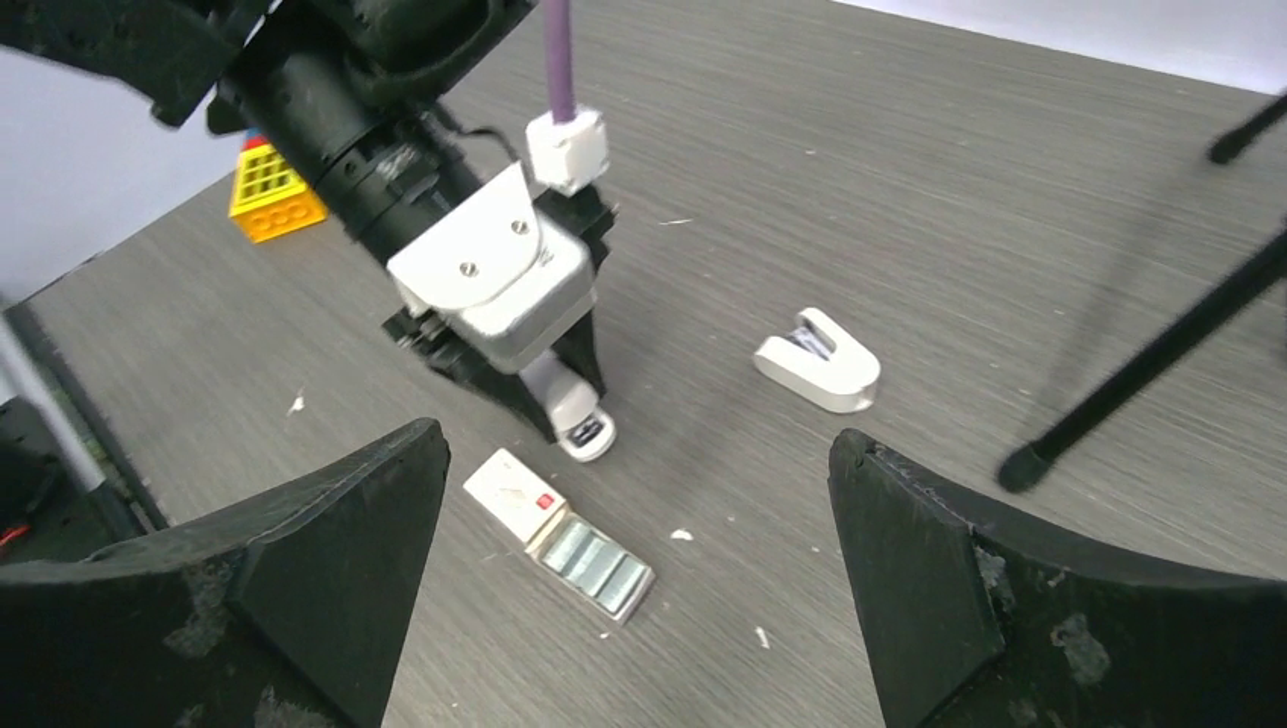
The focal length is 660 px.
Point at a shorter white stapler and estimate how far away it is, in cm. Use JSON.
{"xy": [811, 360], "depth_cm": 36.6}
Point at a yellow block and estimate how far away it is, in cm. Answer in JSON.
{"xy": [275, 208], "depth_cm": 54.2}
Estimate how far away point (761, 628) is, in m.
0.310
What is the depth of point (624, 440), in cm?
38.4
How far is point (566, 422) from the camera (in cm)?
33.5
